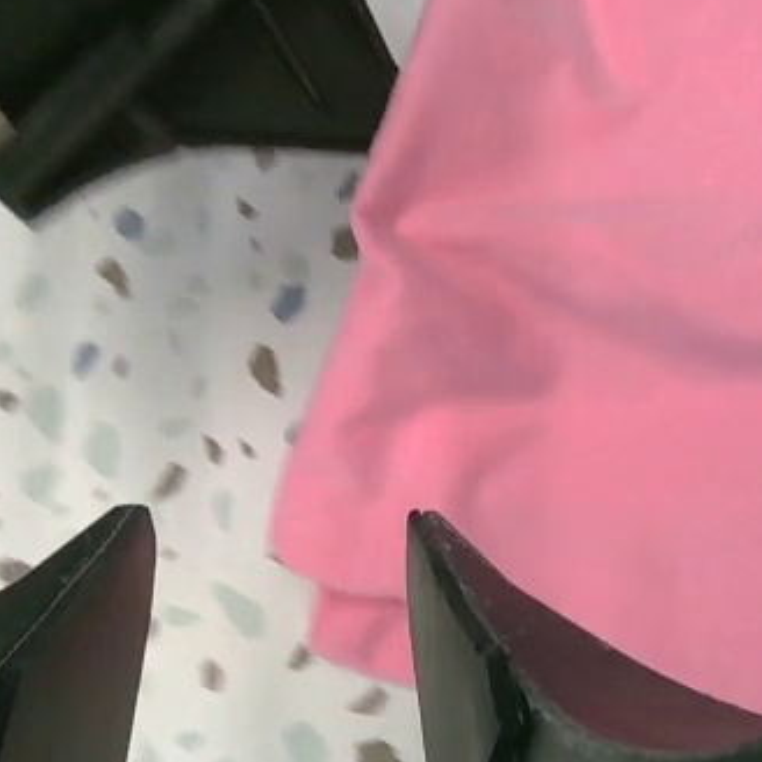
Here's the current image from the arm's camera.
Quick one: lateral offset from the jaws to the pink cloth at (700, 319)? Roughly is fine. 11 cm right.
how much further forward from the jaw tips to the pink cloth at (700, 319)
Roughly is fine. 10 cm.
